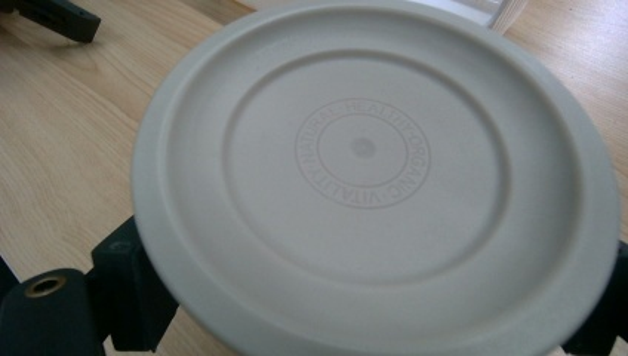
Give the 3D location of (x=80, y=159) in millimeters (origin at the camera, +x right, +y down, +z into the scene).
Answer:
(-130, -10, 179)

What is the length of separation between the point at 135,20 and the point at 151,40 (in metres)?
0.033

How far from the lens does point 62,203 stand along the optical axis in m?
0.164

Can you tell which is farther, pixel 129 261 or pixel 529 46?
pixel 529 46

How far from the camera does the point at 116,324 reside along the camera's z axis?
2.69 inches

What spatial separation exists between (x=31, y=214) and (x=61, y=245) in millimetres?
28

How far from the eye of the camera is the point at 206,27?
0.802 ft

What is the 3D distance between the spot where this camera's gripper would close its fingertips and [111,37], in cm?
23.2

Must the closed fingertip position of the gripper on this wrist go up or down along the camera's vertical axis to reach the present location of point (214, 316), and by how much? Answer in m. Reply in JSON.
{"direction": "down", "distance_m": 0.018}

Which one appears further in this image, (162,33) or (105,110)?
(162,33)

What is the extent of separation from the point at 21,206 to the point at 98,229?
0.046m

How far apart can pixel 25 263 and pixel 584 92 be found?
0.325 m

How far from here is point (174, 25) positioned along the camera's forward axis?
247 millimetres

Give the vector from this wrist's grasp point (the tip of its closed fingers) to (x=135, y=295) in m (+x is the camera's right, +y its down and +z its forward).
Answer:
(-0.046, 0.018, -0.046)

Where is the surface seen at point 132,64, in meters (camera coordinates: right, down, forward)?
(-0.126, -0.079, 0.222)

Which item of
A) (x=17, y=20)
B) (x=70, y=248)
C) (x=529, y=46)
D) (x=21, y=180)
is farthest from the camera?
(x=17, y=20)

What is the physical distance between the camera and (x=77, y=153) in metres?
0.181

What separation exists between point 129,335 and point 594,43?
1.052ft

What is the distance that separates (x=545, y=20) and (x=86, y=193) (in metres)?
0.336

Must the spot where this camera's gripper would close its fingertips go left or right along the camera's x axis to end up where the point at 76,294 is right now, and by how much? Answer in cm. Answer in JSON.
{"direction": "left", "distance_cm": 5.2}

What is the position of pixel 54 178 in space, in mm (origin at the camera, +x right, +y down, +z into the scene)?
(-140, 1, 172)

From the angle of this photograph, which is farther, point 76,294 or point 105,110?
point 105,110

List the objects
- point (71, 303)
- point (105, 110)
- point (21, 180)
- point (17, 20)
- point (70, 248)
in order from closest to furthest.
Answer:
point (71, 303) → point (70, 248) → point (21, 180) → point (105, 110) → point (17, 20)

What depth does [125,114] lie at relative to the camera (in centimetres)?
19.6

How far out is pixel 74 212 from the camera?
0.161 m

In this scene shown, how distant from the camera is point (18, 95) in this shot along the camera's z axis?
206 millimetres

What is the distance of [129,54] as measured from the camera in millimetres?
229
